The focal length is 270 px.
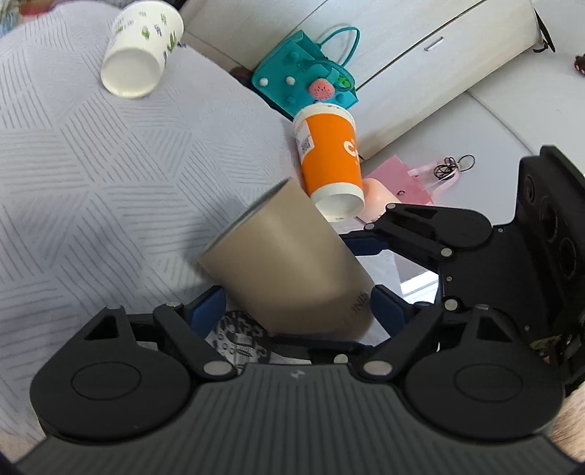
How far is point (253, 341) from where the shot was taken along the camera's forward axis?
167 millimetres

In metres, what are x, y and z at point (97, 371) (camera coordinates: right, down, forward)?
(-0.048, 0.036, 0.046)

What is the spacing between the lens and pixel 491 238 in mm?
141

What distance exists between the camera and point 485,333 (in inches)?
2.98

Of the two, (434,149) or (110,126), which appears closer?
(110,126)

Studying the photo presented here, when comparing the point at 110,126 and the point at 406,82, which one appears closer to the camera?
the point at 110,126

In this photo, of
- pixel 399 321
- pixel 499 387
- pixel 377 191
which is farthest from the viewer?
pixel 377 191

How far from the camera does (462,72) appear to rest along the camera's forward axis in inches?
34.25

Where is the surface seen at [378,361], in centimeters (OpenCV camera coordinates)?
(2.1, 3.5, 6.0)

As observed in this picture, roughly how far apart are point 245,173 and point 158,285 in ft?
0.460

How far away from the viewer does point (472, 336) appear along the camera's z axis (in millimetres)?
71

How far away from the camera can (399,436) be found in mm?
36

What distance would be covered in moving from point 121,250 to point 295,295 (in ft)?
0.327

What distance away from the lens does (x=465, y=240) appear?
0.479 feet

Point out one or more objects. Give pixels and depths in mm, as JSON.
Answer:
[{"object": "orange paper cup", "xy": [331, 161], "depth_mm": 289}, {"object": "worktop", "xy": [91, 175], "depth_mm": 132}, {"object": "white printed cup", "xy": [137, 55], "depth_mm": 146}]

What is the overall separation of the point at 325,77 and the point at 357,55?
0.854ft

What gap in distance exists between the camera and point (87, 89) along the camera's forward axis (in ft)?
0.483

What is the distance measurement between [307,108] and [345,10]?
0.684 metres
